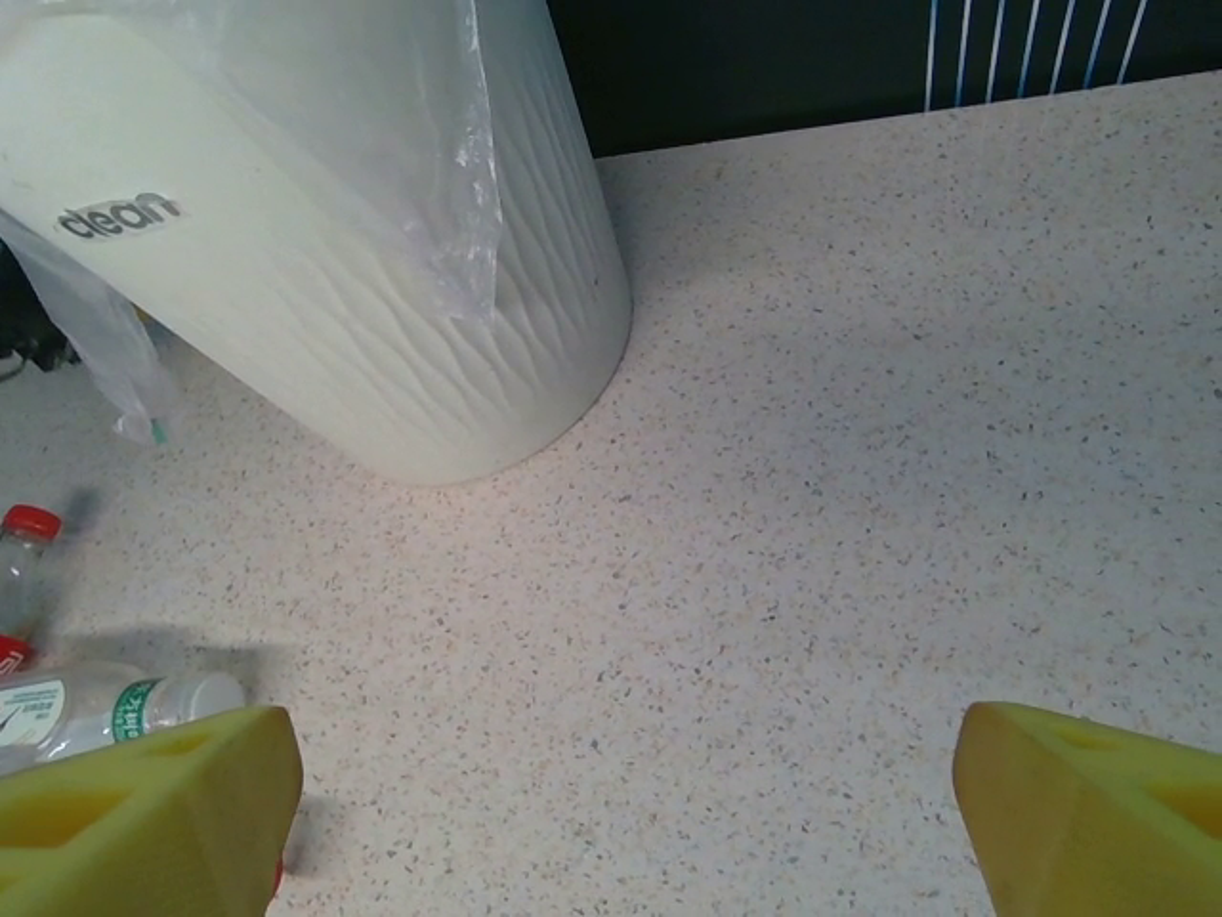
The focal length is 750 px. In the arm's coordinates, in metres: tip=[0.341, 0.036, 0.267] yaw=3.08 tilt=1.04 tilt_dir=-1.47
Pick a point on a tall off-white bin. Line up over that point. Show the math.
Tall off-white bin: pixel (363, 289)
Going straight down, the gripper lands at: (793, 872)
Offset right in the image ≈ -0.126 m
Offset up in the image ≈ 0.194 m
Image right, in the arm's axes = (cos(yaw), sin(yaw)) = (cos(3.08), sin(3.08)) = (-0.998, 0.062)
Image up, in the arm's axes = (-sin(yaw), cos(yaw)) = (-0.062, -0.998)
Move = offset right · image right + offset up · image up = -0.126 · (-0.998, 0.062) + 0.194 · (-0.062, -0.998) = (0.114, -0.201) m
Goal = tip + move = (0.341, 0.036) + (0.114, -0.201) = (0.455, -0.165) m
Distance to move = √(0.114² + (-0.201)²) = 0.231 m
Lined up already (within 0.02 m)? 0.231 ≥ 0.02, so no
